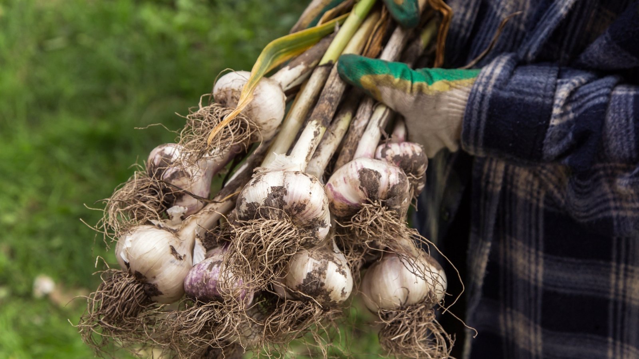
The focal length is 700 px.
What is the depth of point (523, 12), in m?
0.454
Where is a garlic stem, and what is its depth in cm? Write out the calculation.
Location: (369, 102)
Edge pixels: (336, 167), (424, 0)
Size in pixels = √((424 - 336)² + (167 - 0)²) = 189 px
Physical size ≈ 12.0 cm
Depth = focal length × physical size / size in pixels = 700 × 12.0 / 189 = 44.4 cm
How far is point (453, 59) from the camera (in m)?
0.496
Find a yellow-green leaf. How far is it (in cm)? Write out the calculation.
Location: (275, 60)
Edge pixels: (207, 141), (347, 14)
Size in pixels = √((347 - 207)² + (141 - 14)²) = 189 px
Physical size ≈ 12.0 cm
Depth = focal length × physical size / size in pixels = 700 × 12.0 / 189 = 44.4 cm
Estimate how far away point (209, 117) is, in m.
0.419
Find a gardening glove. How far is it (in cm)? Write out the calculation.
Location: (415, 97)
Edge pixels: (340, 57), (461, 120)
Size in pixels = √((461 - 340)² + (120 - 57)²) = 136 px
Physical size ≈ 8.5 cm
Depth = focal length × physical size / size in pixels = 700 × 8.5 / 136 = 43.8 cm
